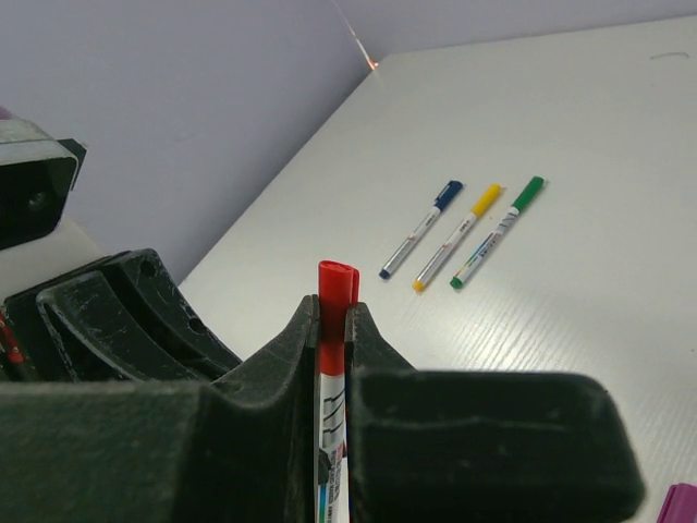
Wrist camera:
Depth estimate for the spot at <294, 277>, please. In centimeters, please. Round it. That's 55cm.
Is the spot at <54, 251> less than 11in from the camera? Yes
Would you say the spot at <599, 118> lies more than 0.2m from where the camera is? Yes
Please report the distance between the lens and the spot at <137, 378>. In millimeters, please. 154mm, roughly.
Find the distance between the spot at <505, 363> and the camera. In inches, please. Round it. I'd say 13in.
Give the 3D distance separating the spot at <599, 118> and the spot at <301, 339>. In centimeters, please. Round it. approx 46cm
